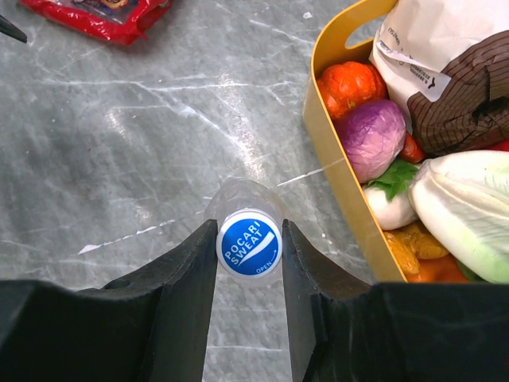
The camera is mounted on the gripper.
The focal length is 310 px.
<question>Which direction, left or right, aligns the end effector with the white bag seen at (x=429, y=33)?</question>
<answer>right</answer>
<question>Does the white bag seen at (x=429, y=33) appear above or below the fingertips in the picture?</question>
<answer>above</answer>
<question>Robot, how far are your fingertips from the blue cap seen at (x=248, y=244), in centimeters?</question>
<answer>about 1.7 cm</answer>
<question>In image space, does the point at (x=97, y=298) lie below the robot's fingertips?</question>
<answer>yes</answer>
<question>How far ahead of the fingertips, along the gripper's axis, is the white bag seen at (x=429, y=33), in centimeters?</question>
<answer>about 15.5 cm</answer>
